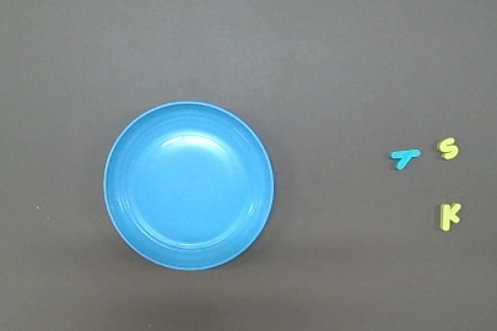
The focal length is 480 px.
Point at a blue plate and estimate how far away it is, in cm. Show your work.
Pixel: (189, 185)
Opposite edges: (103, 186), (274, 186)
Size in the image = 274 - 103 = 171 px
Real size ~ 19.8 cm
Distance = focal length * real size / size in the image = 480 * 19.8 / 171 = 55.6 cm
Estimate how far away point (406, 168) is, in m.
0.576
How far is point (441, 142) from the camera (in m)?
0.571
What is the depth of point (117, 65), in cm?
55.2
